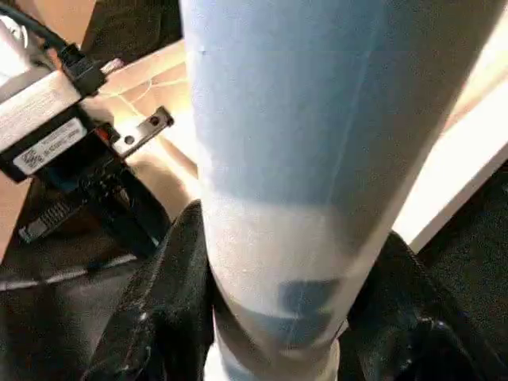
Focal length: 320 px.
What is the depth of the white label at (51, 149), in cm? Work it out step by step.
Real size ≈ 1.1 cm
Edge pixels: (43, 138), (57, 156)
Size in the image = √((57 − 43)² + (156 − 138)²) = 23 px
Depth = focal length × real size ÷ size in the image = 320 × 1.1 ÷ 23 = 15.3 cm
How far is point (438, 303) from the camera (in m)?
0.064
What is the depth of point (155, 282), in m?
0.066
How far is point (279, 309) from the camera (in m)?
0.070
